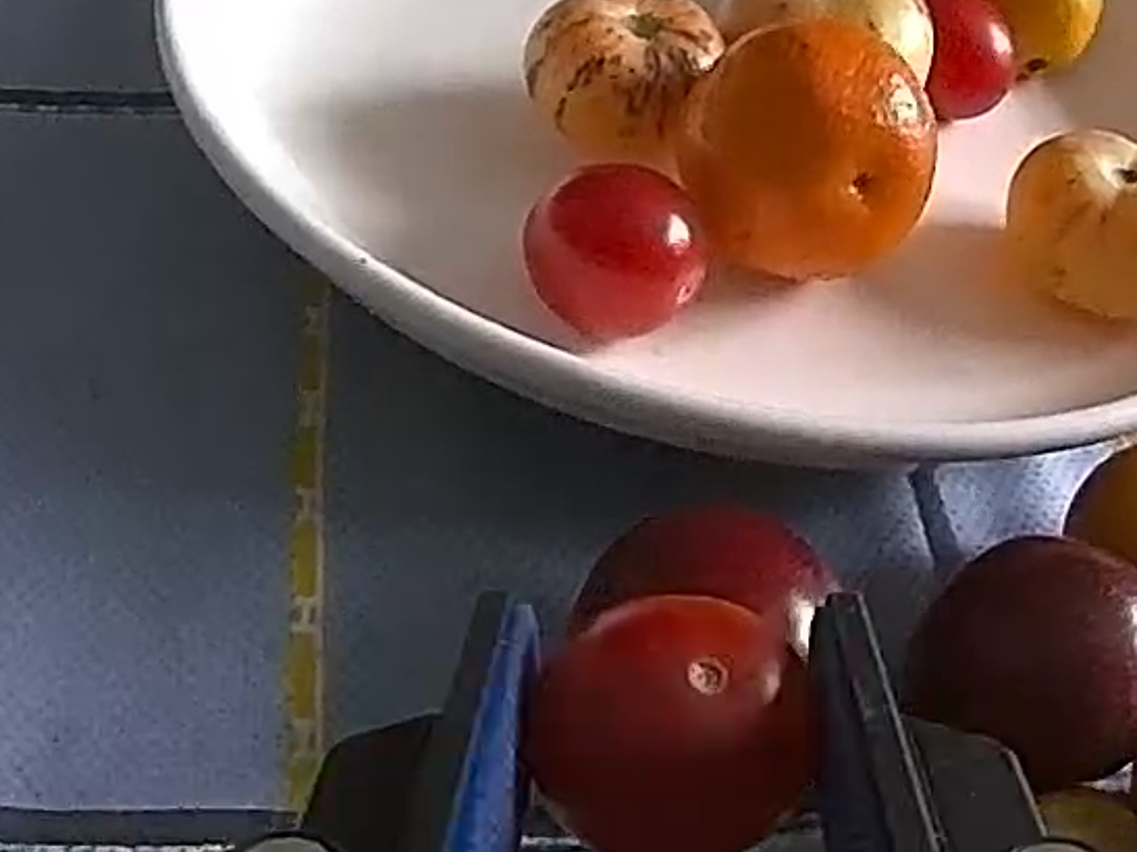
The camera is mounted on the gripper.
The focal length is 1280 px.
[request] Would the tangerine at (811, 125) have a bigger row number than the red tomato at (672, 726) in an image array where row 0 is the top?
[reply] No.
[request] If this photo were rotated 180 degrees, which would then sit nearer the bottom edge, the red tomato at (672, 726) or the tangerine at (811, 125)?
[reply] The tangerine.
